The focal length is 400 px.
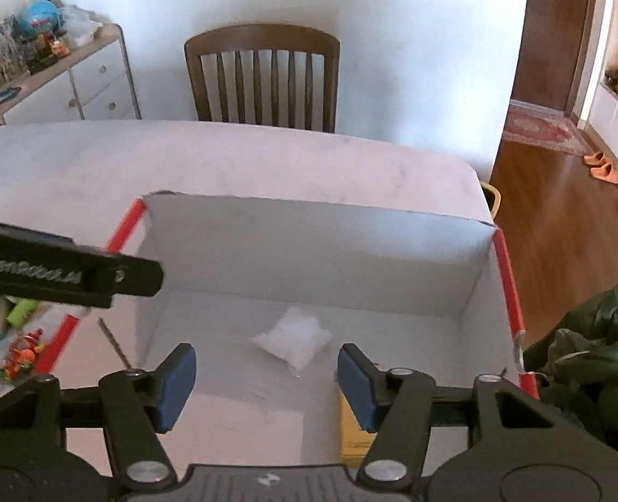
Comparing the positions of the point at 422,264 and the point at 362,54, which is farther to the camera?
the point at 362,54

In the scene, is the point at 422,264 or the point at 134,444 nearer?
the point at 134,444

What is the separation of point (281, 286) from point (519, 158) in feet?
6.957

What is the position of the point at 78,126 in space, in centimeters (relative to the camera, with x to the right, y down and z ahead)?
(-42.9, -23.8, 64.8)

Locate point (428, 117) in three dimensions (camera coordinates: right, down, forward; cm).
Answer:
(39.4, -43.0, 123.2)

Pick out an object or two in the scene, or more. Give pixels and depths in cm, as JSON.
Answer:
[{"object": "white plastic bag", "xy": [293, 336], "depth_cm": 31.3}, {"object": "table", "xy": [66, 165], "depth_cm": 55.0}, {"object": "red-edged cardboard box", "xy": [315, 285], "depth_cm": 34.4}]

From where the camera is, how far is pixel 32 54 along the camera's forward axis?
934mm

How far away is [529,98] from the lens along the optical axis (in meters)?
2.474

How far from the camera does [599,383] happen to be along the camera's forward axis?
1.665ft

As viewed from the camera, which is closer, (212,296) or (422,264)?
(422,264)

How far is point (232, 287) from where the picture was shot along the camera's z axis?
0.358 metres

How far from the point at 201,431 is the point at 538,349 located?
0.775 metres

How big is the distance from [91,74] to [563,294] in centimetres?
182.7

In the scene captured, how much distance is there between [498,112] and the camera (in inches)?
45.89

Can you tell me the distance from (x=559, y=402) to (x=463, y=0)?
1.039m

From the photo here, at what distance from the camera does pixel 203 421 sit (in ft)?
0.913

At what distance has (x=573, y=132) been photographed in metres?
2.288

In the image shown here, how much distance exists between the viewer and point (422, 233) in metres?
0.294
